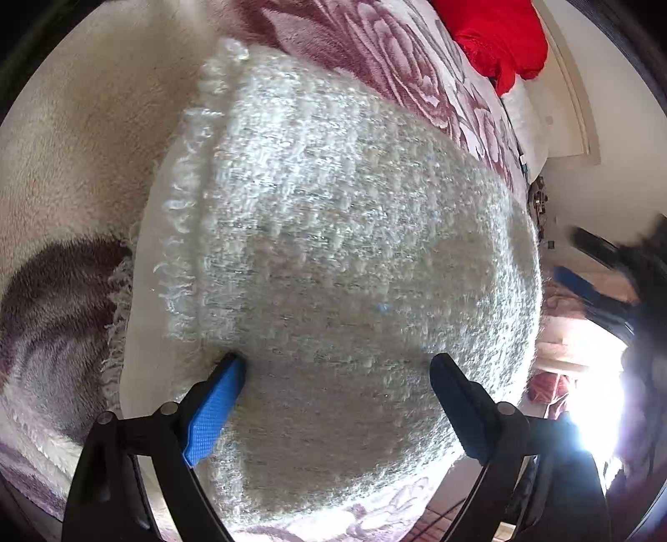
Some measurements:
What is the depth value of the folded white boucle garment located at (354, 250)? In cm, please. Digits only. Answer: 11.2
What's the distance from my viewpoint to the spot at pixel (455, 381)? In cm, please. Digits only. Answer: 8.7
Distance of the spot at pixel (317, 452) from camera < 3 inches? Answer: no
